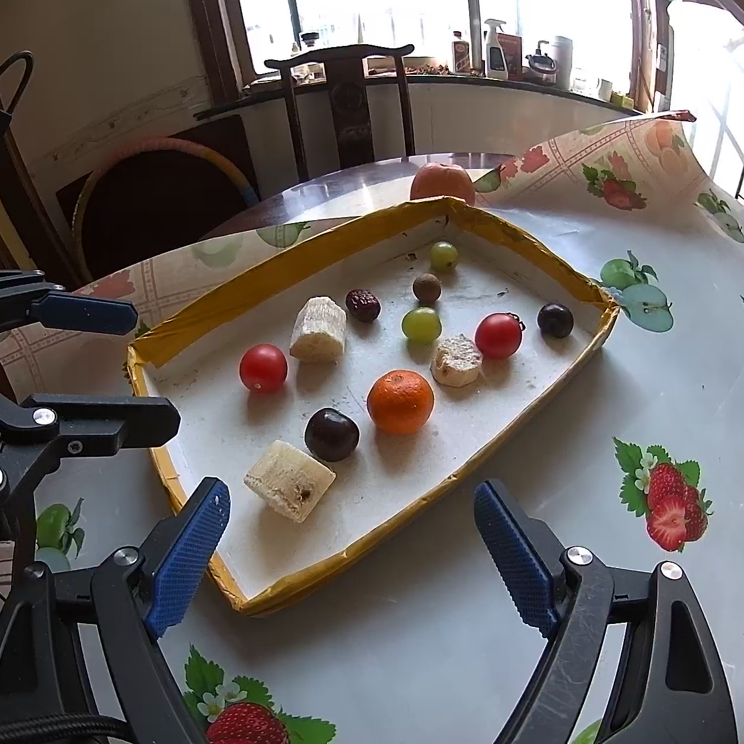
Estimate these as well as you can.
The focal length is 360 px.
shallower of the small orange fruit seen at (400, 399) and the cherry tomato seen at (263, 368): small orange fruit
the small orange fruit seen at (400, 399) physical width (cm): 3.5
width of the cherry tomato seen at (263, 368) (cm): 3.0
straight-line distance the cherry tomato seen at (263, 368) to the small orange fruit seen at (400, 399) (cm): 8.5
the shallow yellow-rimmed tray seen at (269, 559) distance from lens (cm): 16.3
